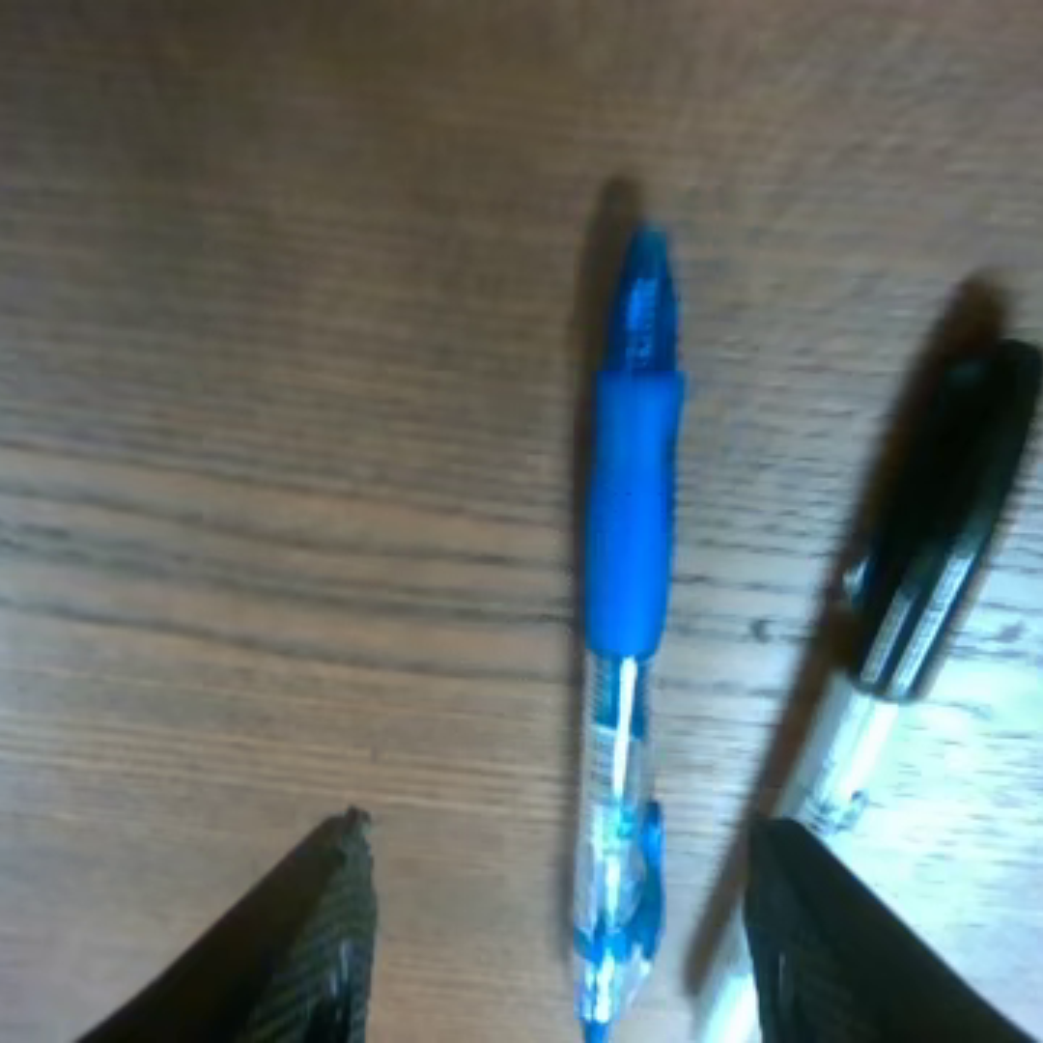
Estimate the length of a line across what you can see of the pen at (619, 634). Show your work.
Real size ≈ 1.0 cm
Opposite edges: (588, 633), (660, 636)
Size in the image = sqrt((660 - 588)^2 + (636 - 633)^2) = 72 px
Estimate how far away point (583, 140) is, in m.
0.115
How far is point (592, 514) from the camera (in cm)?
12.8
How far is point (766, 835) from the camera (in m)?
0.087
